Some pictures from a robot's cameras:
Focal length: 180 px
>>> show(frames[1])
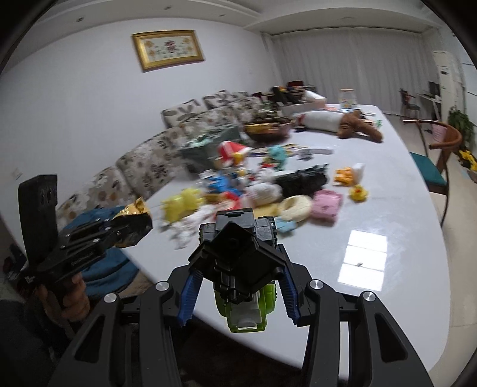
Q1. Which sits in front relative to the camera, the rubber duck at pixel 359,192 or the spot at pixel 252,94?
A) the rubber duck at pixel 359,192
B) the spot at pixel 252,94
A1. A

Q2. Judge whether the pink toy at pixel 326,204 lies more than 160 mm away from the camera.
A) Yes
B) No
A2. A

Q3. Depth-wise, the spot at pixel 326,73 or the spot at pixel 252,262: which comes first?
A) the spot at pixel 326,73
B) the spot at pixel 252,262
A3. B

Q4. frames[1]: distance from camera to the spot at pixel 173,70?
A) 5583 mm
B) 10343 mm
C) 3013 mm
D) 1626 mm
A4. D

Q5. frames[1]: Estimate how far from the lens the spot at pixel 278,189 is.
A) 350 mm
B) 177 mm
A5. A

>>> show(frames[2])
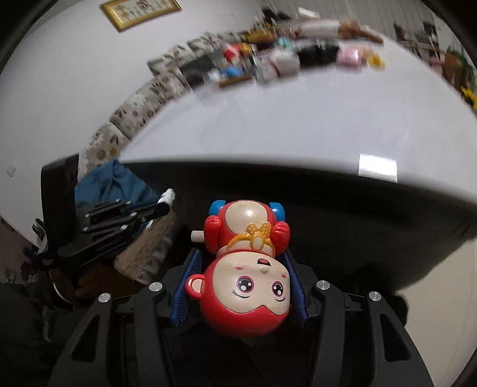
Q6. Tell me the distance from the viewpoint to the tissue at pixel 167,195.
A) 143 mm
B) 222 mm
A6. B

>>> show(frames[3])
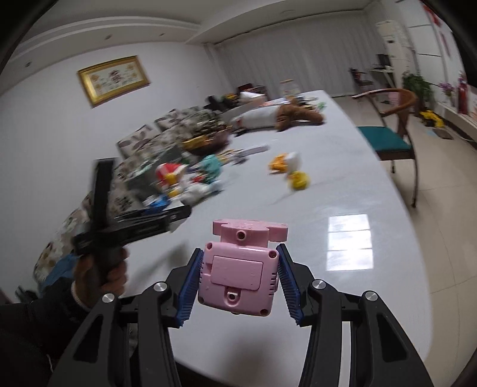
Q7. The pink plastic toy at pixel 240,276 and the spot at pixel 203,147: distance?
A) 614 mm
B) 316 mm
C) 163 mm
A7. A

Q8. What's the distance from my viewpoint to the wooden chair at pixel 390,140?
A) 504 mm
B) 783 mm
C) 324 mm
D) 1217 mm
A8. B

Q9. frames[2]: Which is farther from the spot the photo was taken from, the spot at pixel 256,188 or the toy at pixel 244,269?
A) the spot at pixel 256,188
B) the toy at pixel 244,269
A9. A

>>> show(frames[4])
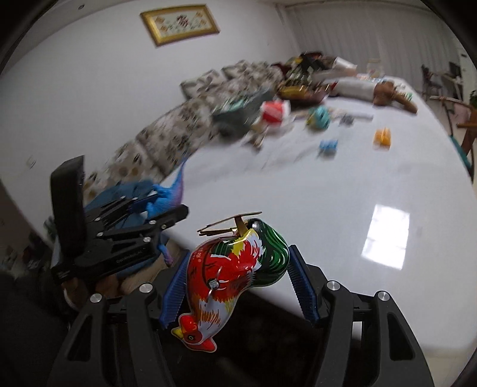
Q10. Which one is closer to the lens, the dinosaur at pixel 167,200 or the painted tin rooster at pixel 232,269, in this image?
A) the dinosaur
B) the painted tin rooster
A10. B

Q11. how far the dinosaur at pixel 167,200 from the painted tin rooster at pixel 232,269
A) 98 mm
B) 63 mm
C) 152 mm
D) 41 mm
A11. C

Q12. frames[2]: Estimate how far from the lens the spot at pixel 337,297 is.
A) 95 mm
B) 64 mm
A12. B

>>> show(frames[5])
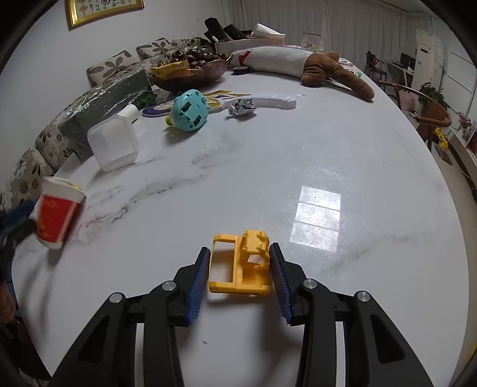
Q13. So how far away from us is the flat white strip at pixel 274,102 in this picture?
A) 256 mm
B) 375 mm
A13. A

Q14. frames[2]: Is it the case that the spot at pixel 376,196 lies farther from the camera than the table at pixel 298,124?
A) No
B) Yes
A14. A

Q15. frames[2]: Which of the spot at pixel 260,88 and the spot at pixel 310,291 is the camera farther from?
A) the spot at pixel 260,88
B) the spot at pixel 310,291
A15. A

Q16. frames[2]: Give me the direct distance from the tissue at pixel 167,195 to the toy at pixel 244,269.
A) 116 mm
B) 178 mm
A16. B

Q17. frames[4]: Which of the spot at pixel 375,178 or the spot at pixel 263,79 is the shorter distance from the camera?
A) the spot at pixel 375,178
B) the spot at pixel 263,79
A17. A

